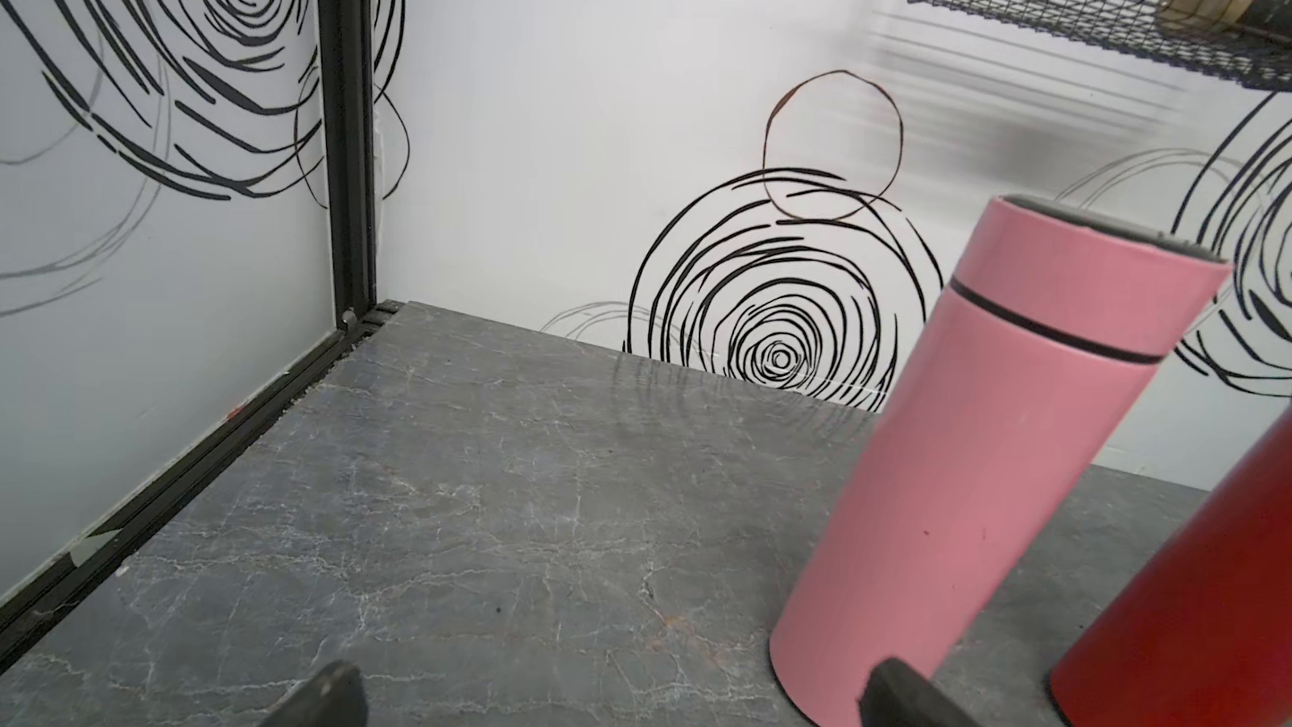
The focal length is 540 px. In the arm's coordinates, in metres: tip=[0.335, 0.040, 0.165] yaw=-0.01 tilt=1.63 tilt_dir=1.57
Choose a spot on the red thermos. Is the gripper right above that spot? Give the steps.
Red thermos: pixel (1223, 600)
Where the gripper would land: below the image
Offset right in the image: about 0.273 m
Offset up in the image: about 0.108 m
Image right, in the arm's axes = (cos(yaw), sin(yaw)) = (cos(-0.01), sin(-0.01)) = (1.000, -0.010)
Image up, in the arm's axes = (-sin(yaw), cos(yaw)) = (0.010, 1.000)
Move = offset right * image right + offset up * image up = 0.273 * (1.000, -0.010) + 0.108 * (0.010, 1.000) = (0.274, 0.105) m
Target = tip + move = (0.335, 0.040) + (0.274, 0.105) = (0.609, 0.145) m
Length of the move = sqrt(0.274^2 + 0.105^2) = 0.293 m
Lined up (within 0.02 m)? 0.293 >= 0.02, so no
